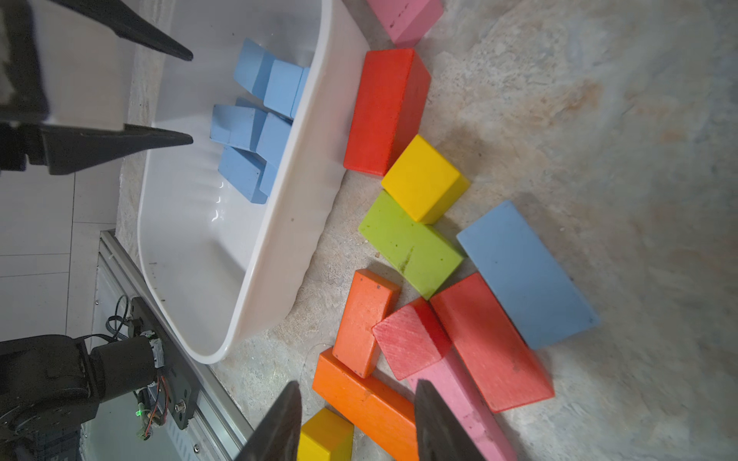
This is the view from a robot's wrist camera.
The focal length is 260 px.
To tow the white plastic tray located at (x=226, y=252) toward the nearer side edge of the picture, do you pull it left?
yes

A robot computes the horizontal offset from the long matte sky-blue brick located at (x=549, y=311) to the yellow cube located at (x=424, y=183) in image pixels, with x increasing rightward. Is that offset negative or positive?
negative

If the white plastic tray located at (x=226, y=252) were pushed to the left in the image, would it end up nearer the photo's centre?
no

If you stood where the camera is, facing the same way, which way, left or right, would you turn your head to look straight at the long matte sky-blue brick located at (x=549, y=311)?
right

